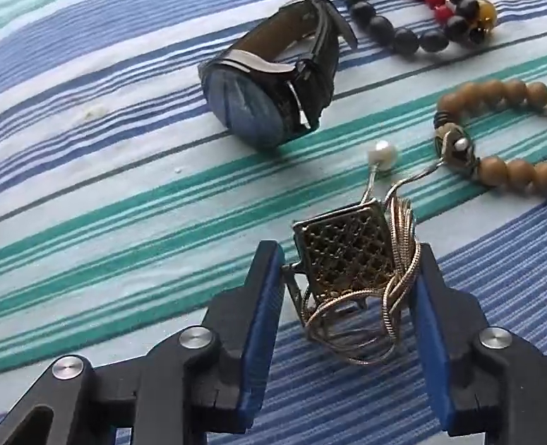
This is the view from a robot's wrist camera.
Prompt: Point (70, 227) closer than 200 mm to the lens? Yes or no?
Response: Yes

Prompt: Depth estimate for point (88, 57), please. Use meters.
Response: Estimated at 0.193 m.

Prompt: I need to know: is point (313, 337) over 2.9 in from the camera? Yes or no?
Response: Yes

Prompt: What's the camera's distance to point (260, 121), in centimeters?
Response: Somewhere near 14.7 cm.

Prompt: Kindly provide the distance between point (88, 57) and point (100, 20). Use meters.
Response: Close to 0.029 m.

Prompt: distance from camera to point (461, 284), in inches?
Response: I'd estimate 5.4 in.

